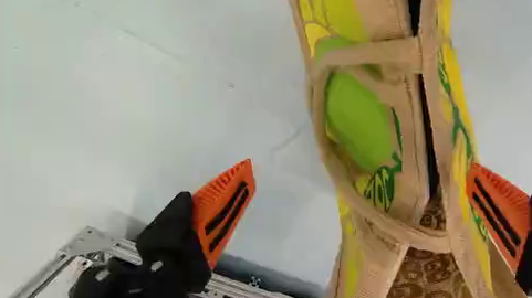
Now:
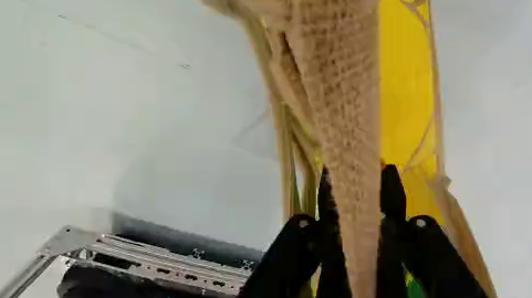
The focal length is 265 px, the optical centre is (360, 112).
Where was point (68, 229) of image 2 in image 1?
[89, 230]
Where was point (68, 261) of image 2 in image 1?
[85, 262]
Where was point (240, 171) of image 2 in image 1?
[264, 186]
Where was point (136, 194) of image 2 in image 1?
[159, 201]
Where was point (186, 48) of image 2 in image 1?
[236, 69]
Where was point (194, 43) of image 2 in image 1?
[243, 66]
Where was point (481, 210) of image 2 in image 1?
hidden
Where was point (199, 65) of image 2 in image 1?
[245, 85]
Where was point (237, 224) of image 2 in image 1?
[251, 238]
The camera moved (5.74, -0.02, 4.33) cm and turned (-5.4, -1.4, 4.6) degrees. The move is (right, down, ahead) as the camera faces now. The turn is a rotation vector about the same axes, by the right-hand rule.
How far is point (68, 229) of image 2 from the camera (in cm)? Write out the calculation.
Same point in image 1: (89, 230)
Lens distortion: too large to triangulate
Estimated depth ≈ 45.0 cm
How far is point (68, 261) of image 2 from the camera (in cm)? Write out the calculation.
Same point in image 1: (85, 262)
Lens distortion: too large to triangulate
Estimated depth ≈ 43.2 cm
